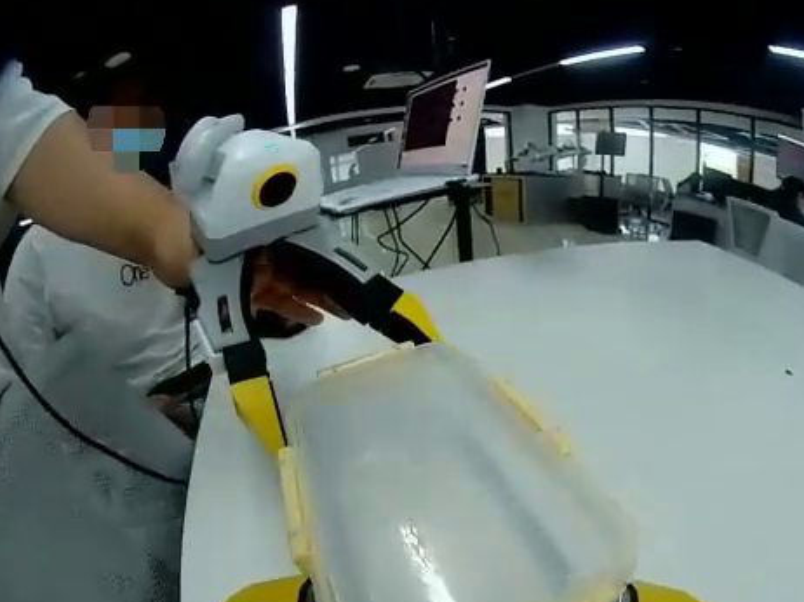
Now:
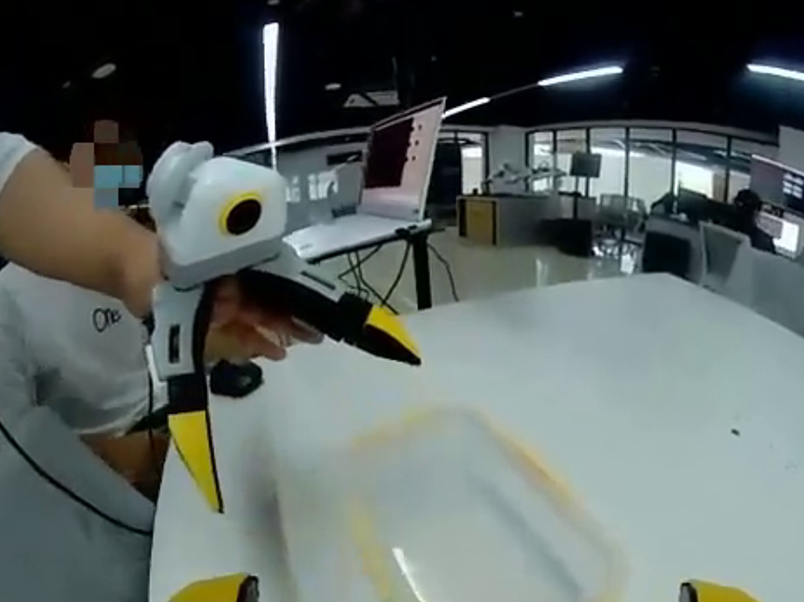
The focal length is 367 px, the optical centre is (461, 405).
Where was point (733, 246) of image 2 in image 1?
[763, 220]
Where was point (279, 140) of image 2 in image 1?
[298, 122]
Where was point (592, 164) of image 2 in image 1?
[617, 143]
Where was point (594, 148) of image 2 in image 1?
[618, 128]
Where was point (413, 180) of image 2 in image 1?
[459, 138]
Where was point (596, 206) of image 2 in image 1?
[621, 185]
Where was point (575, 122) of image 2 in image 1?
[598, 102]
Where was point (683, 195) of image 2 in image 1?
[708, 175]
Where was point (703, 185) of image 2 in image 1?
[728, 166]
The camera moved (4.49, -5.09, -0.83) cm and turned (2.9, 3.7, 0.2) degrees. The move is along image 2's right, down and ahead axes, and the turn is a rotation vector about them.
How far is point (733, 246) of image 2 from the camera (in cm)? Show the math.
Same point in image 1: (763, 220)
Lens distortion: too large to triangulate
Depth by eye: about 128.5 cm
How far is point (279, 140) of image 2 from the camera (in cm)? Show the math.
Same point in image 1: (298, 122)
Lens distortion: too large to triangulate
Depth by eye: about 412.5 cm
